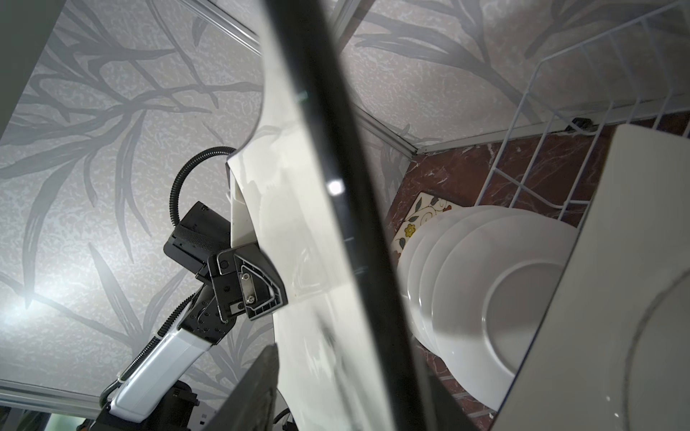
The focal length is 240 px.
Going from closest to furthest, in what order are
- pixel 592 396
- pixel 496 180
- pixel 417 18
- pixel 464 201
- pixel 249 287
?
pixel 592 396 → pixel 249 287 → pixel 417 18 → pixel 496 180 → pixel 464 201

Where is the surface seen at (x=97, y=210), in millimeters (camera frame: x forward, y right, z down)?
(618, -608, -17)

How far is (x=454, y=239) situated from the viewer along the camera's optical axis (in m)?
0.28

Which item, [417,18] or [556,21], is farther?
[417,18]

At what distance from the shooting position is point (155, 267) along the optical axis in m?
0.67

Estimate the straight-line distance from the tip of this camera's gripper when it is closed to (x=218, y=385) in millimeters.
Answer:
889

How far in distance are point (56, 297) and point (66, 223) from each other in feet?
0.60

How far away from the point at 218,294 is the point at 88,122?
671 mm

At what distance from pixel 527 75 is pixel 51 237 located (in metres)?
1.07

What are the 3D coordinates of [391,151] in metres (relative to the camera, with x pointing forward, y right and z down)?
(0.829, 0.188, -0.212)

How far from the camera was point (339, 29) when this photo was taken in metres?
0.44

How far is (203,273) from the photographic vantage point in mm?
304

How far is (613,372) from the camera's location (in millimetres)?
121

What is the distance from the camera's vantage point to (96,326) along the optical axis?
650 mm

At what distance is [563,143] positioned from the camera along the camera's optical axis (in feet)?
1.27

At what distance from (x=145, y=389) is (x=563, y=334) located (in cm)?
46.3

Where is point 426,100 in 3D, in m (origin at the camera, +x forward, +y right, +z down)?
(0.570, 0.212, -0.257)

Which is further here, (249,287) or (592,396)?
(249,287)

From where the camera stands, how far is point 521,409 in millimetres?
133

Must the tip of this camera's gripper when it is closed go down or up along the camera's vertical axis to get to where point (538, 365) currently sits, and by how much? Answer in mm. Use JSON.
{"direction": "down", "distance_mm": 25}

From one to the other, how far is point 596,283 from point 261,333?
822 millimetres

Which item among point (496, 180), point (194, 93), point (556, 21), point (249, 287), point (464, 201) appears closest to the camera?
point (249, 287)

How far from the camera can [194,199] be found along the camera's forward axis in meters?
0.68

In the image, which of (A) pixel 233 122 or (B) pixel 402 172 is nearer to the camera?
(A) pixel 233 122

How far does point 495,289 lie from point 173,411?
1.620ft

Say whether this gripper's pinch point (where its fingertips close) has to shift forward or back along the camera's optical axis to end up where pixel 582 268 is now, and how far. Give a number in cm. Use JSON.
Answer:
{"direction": "forward", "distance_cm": 3.6}

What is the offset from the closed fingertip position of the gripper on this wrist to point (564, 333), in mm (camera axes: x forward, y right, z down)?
(35, 123, 8)
